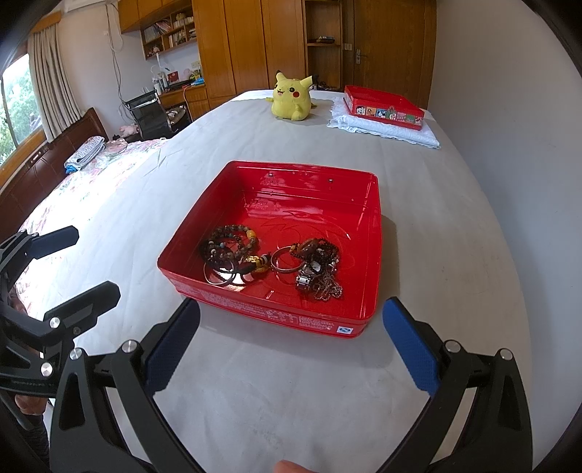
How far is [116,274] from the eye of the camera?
11.59 inches

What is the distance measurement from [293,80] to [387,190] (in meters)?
0.451

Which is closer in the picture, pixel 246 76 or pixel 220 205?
pixel 220 205

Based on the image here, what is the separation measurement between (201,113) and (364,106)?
7.433 ft

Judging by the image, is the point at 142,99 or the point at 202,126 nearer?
the point at 202,126

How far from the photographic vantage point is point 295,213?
36.3cm

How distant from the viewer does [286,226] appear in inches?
13.61

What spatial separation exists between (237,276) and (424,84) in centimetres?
279.0

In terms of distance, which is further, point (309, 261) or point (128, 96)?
point (128, 96)

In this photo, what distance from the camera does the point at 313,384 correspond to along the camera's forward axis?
198 mm

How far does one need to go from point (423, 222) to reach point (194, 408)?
1.413ft

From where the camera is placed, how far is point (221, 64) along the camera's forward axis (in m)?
1.652

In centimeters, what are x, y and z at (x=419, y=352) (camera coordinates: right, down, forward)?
(4.8, 4.3, 6.6)

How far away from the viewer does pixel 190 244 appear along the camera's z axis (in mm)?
294

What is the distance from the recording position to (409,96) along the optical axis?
6.311 feet

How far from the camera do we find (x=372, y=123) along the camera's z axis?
0.557 meters

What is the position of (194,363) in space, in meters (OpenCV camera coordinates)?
(-0.114, 0.145, 0.212)
